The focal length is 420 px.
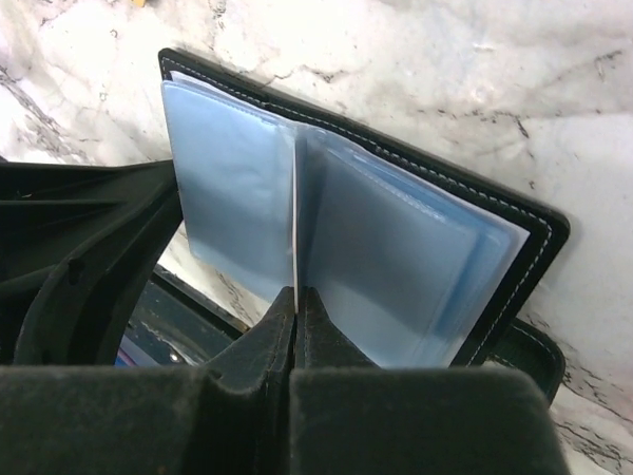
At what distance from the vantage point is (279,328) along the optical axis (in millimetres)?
101

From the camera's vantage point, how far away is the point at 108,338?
0.524 feet

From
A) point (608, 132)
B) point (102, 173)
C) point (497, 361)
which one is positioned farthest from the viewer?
point (102, 173)

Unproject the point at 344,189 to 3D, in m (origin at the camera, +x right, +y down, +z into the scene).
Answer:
(0.009, -0.016, 0.136)

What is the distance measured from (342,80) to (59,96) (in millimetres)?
211

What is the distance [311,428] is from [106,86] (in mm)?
232

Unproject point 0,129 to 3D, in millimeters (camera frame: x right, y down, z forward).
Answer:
(-273, -93, 356)

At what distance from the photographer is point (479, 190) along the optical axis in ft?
0.374

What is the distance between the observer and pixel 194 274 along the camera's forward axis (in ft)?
0.853

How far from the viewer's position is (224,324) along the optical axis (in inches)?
11.30

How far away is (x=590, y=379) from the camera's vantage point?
125 mm

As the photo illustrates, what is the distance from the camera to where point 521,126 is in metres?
0.103

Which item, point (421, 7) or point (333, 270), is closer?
point (421, 7)

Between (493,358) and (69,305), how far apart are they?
143 mm

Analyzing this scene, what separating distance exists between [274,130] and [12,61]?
0.777ft

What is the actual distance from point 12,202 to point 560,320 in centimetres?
19.0

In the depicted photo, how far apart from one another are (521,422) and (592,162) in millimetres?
89

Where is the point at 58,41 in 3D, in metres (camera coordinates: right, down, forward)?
(-0.138, -0.105, 0.221)

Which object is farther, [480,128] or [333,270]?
[333,270]

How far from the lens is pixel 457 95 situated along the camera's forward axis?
0.109 m

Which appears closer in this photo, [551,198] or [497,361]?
[551,198]

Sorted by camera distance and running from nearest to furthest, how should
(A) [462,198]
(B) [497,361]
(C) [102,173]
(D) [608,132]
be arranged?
(D) [608,132], (A) [462,198], (B) [497,361], (C) [102,173]

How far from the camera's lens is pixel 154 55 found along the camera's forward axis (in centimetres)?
17.7
